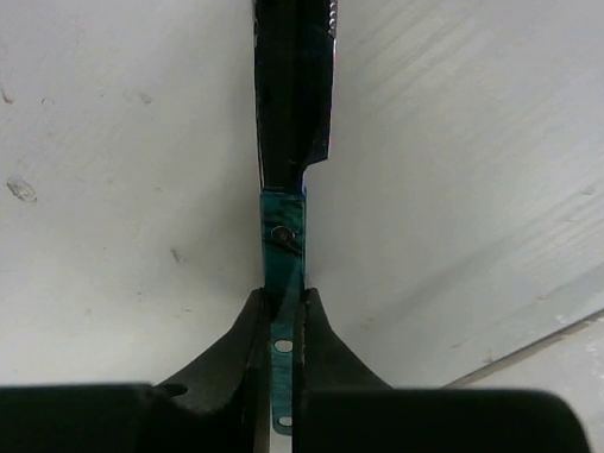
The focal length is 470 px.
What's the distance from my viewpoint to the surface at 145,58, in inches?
4.3 in.
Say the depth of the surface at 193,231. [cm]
13.9 cm.
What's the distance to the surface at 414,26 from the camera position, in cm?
10.7 cm.
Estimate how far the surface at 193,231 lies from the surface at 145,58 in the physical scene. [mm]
50 mm.
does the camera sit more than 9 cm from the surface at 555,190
Yes.
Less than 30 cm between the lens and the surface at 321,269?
Yes.
